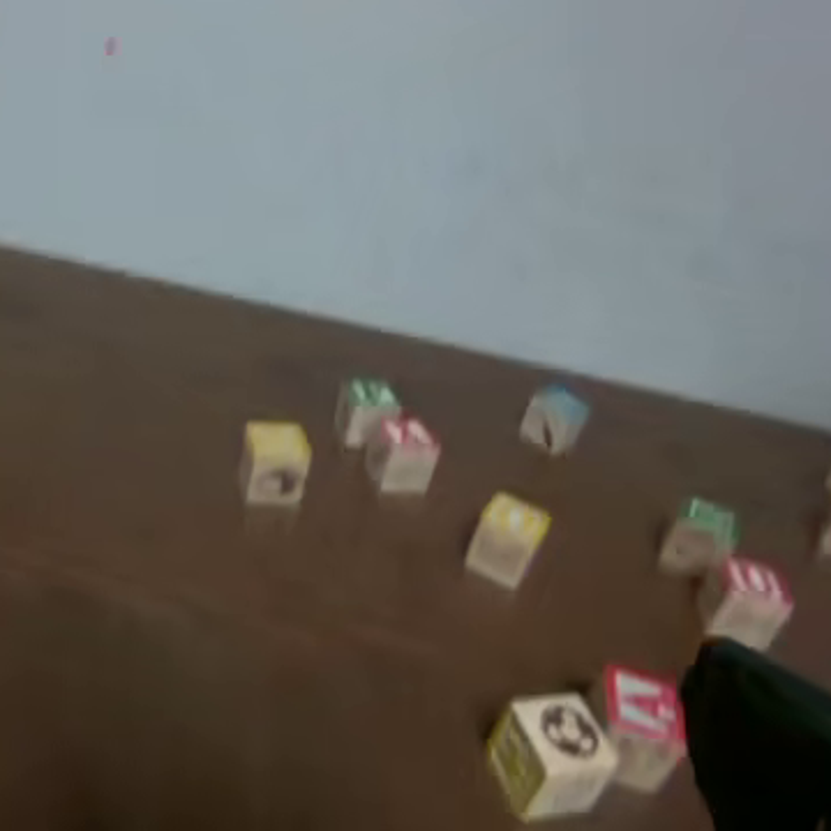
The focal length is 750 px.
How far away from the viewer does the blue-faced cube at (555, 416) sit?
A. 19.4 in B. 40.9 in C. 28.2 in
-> A
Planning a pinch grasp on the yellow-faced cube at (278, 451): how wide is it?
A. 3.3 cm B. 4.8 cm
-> A
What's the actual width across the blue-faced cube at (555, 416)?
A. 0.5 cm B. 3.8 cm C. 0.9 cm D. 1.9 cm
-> B
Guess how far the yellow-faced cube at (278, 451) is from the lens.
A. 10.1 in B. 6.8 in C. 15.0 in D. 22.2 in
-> C
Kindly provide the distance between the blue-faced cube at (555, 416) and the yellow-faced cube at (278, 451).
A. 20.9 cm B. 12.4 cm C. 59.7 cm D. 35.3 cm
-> A
